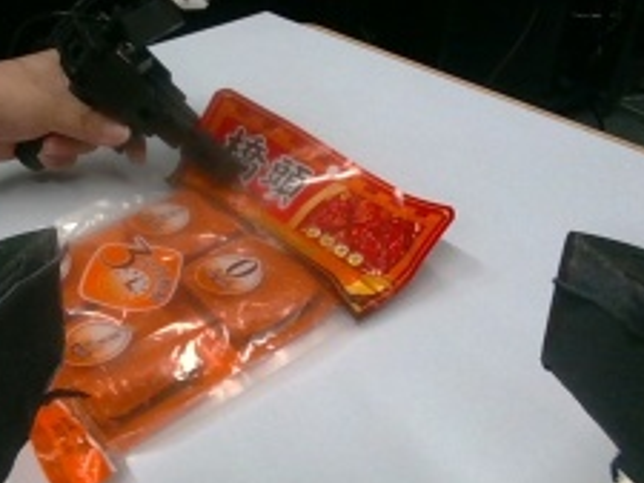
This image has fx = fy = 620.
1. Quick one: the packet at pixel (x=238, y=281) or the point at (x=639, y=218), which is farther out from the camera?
The point at (x=639, y=218)
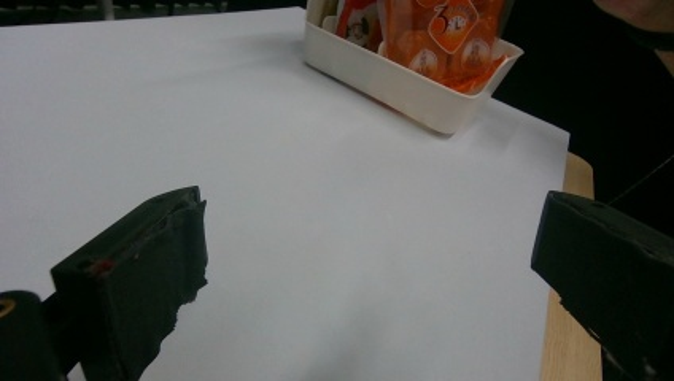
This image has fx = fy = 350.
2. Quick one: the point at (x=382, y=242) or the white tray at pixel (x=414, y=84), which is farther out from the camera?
The white tray at pixel (x=414, y=84)
